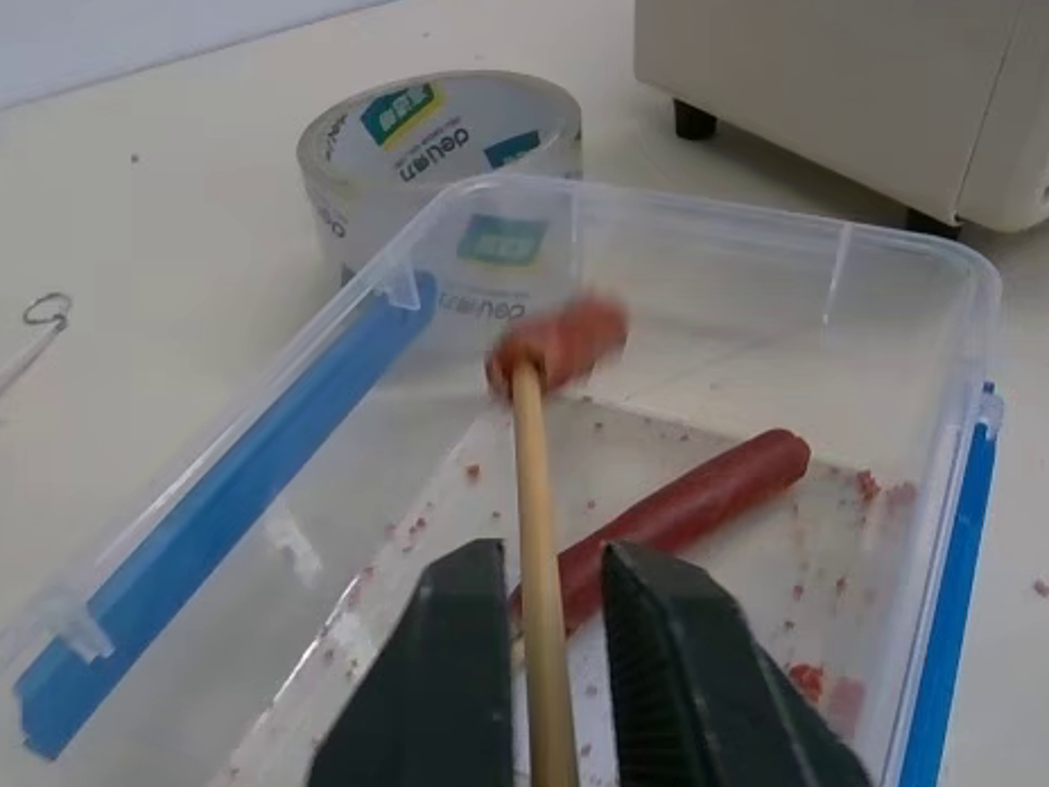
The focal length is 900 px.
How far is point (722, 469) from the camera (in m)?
0.227
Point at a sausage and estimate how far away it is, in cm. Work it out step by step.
Pixel: (756, 469)
Edges: (656, 492), (690, 543)
Apparent size = √((690 - 656)² + (543 - 492)²) = 61 px
Actual size ≈ 1.5 cm
Depth = focal length × actual size / apparent size = 900 × 1.5 / 61 = 22.1 cm
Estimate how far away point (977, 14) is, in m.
0.250
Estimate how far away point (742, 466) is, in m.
0.227
